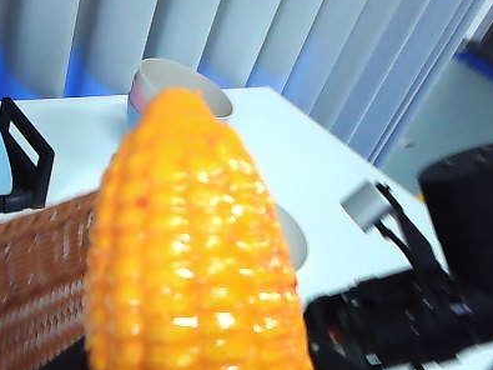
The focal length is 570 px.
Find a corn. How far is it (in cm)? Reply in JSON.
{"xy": [197, 333], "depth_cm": 9.2}
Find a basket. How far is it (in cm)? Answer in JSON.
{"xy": [8, 298], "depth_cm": 40.3}
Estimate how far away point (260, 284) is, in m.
0.10
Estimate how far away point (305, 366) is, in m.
0.10
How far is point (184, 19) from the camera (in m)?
1.01
